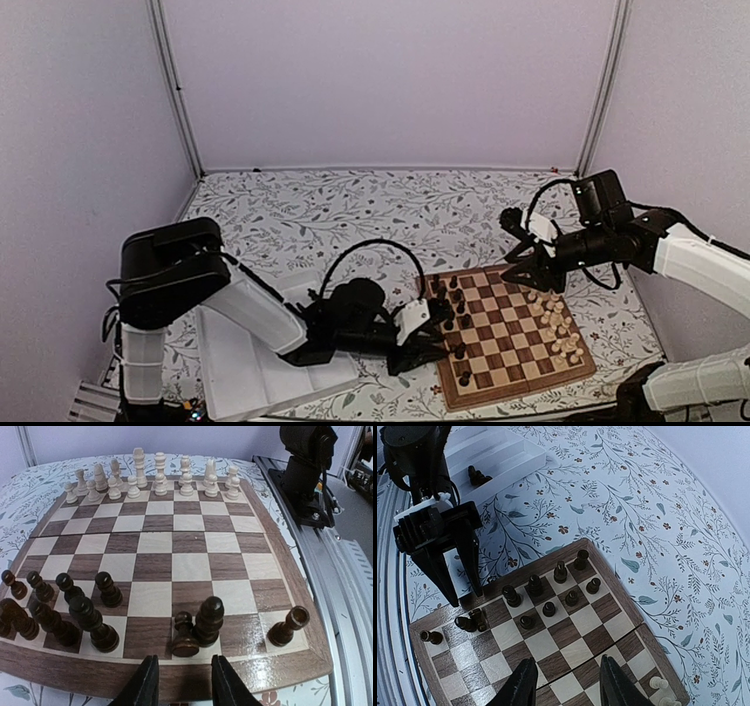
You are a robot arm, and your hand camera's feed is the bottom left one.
the board at (175, 543) further than 40cm from cam
(yes/no) Answer: No
Depth of point (64, 545) from the viewer (cm)? Use a full sentence. Answer: Point (64, 545) is at a depth of 17.3cm.
If I'm looking through this camera, how far away is point (217, 546) (cm)? Use a full sentence. Answer: The image puts point (217, 546) at a depth of 17.6cm.
How far into the scene is point (190, 528), counting from the camera (cm)? Use a full sentence. Answer: Measured from the camera, point (190, 528) is 19.2cm away.
